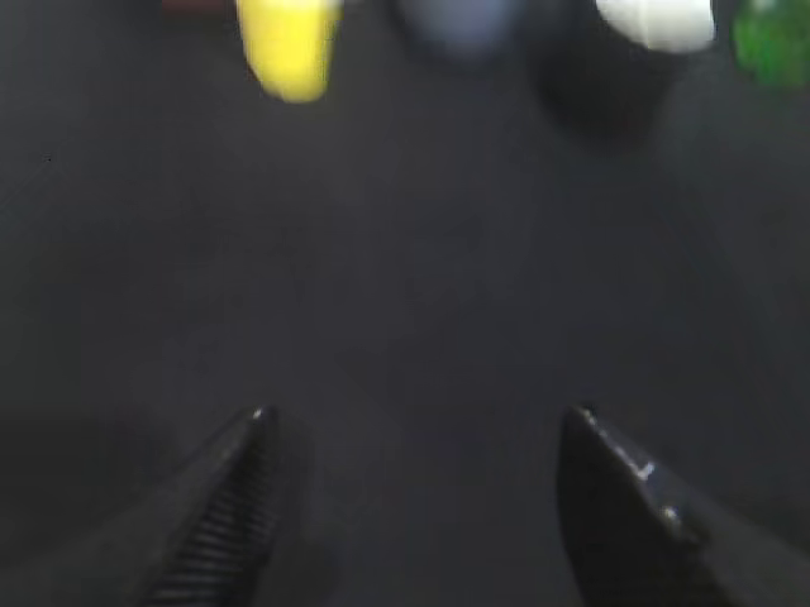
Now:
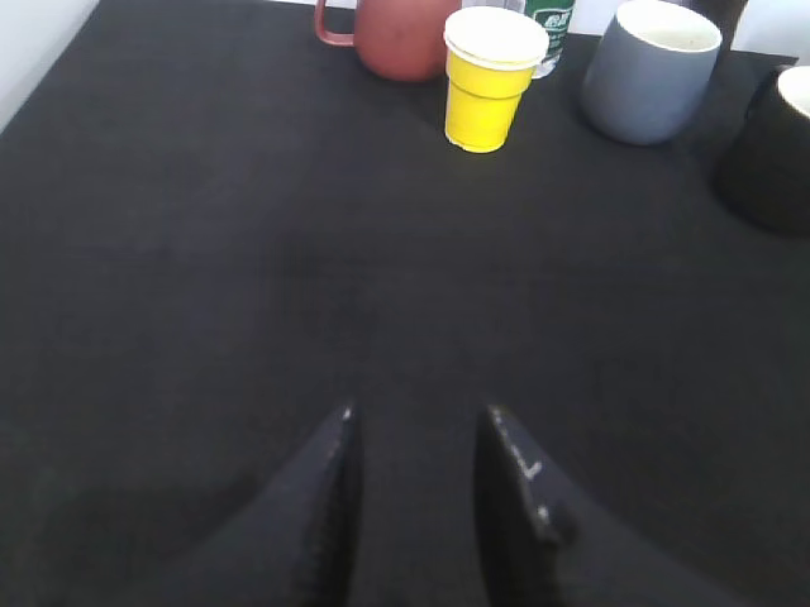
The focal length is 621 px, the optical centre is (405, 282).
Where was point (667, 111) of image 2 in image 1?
[488, 20]
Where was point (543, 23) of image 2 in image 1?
out of view
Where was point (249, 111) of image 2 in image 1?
[4, 72]
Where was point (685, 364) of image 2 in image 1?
[529, 302]
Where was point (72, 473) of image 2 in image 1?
out of view
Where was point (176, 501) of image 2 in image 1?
[1, 587]
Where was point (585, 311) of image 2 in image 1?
[428, 263]
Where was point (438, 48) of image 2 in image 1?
out of view
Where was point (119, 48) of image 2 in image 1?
out of view
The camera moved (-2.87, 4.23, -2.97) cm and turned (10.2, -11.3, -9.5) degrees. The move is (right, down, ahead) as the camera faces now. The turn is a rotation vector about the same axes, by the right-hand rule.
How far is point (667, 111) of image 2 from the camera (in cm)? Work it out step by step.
Same point in image 1: (488, 20)
Lens distortion: small
With the camera's turn undone = (488, 20) rotated by (-10.2, 11.3, 9.5) degrees = (643, 159)
Shift in y = 159 - 111 = 48 px
Pixels from centre = 159 - 282 = -123 px
Depth = (focal length * move down - pixels from centre * move ahead) / shift = (621 * 4.23 - (-123) * (-2.97)) / 48 = (2626.83 - 365.31) / 48 = 2261.52 / 48 = 47.1 cm
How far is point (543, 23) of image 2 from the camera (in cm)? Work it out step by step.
Same point in image 1: out of view, so can't triangulate
Depth ≈ 50.5 cm
